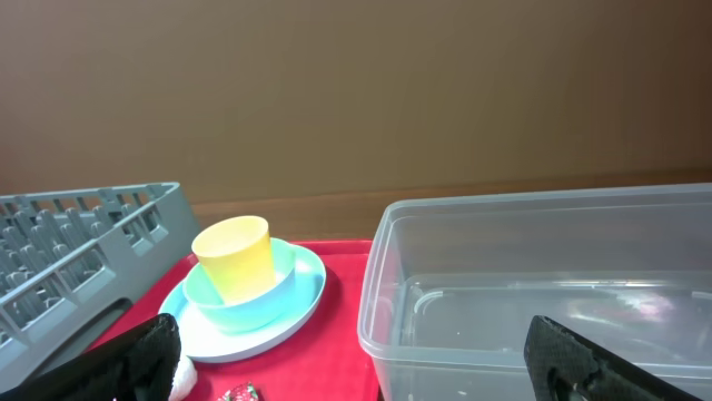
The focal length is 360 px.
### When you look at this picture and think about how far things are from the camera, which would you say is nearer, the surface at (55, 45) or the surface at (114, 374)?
The surface at (114, 374).

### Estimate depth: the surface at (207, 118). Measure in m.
0.632 m.

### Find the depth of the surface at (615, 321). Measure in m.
0.306 m.

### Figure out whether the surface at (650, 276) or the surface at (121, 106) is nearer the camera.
The surface at (650, 276).

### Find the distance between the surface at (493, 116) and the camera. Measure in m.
0.546 m.

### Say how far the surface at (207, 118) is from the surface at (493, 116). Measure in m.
0.476 m.

